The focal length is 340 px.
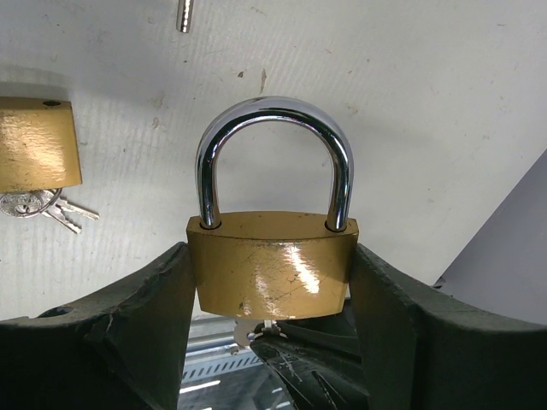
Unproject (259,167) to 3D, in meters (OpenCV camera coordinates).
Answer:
(-0.011, -0.031, 0.259)

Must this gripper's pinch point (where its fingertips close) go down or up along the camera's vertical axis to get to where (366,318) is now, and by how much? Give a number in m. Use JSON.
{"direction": "down", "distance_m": 0.019}

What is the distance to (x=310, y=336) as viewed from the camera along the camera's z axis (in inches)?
7.13

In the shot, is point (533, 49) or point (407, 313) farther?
point (533, 49)

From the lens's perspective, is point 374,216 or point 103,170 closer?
point 103,170

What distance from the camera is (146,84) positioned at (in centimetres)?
18.6

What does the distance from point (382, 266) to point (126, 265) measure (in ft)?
0.684

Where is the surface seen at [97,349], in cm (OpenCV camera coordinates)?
(-3.3, 2.6, 6.2)

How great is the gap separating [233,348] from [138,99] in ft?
1.053

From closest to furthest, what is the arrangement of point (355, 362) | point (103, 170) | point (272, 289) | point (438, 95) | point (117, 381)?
point (117, 381)
point (272, 289)
point (355, 362)
point (103, 170)
point (438, 95)

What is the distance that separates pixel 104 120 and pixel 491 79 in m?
0.349

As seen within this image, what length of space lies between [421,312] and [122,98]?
18.2cm

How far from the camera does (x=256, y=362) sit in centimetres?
46.2

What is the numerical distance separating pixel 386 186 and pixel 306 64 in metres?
0.177

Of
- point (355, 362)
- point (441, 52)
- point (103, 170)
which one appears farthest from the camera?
point (441, 52)

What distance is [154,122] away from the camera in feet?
0.658

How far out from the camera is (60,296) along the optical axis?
0.243 meters

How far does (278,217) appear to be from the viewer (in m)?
0.144

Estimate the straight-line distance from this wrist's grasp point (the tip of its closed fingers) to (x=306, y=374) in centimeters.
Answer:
8.0

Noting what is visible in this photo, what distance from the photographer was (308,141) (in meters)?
0.266

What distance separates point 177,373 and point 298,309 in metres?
0.058

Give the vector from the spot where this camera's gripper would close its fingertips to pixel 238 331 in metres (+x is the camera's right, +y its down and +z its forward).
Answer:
(-0.021, 0.054, 0.046)

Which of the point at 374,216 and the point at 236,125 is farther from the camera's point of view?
the point at 374,216

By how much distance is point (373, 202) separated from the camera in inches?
14.15

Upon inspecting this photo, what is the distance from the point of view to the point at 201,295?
0.148 metres

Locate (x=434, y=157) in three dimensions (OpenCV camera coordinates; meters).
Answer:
(0.175, -0.055, 0.363)

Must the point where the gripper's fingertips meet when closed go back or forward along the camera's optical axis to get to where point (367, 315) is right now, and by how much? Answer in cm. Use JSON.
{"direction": "back", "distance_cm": 3.7}
